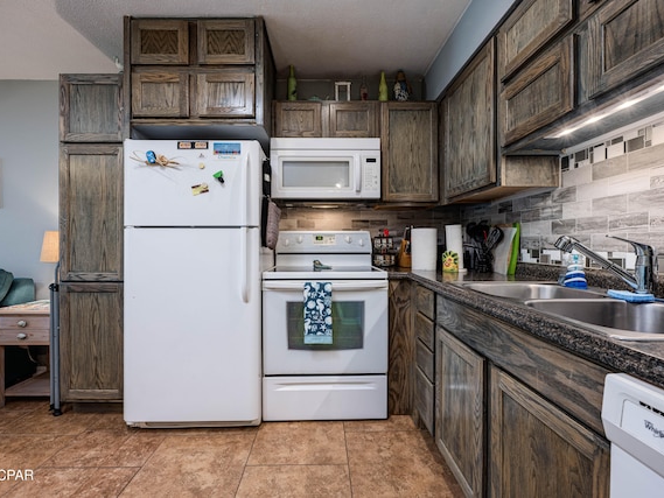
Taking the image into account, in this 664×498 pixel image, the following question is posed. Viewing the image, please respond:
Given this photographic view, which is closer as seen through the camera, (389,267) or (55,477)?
(55,477)

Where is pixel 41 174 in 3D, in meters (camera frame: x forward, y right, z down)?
(2.89, -2.39, -0.61)

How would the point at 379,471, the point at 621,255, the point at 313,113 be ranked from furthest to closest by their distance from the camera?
the point at 313,113 → the point at 379,471 → the point at 621,255

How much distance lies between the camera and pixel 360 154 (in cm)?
251

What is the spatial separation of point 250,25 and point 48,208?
224 centimetres

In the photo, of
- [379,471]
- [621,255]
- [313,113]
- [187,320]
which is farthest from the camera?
[313,113]

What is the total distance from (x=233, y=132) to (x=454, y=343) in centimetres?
183

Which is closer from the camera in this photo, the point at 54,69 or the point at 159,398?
the point at 159,398

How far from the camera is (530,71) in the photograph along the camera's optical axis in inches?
56.1

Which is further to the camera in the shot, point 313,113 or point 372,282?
point 313,113

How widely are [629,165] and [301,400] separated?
192 centimetres

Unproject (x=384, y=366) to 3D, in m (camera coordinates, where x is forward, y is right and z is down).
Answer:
(2.16, 0.31, 0.71)

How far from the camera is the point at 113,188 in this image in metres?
2.16

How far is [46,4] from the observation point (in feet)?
6.58

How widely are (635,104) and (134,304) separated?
7.66ft

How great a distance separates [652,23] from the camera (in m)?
0.92

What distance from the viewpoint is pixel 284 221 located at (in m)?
2.84

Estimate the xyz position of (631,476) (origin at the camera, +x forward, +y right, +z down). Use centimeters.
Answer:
(60, 49, 37)

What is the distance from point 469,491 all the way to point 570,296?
0.81 metres

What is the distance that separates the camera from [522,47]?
1478 millimetres

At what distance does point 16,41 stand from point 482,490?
3.62 m

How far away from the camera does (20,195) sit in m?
2.88

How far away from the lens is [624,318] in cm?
118
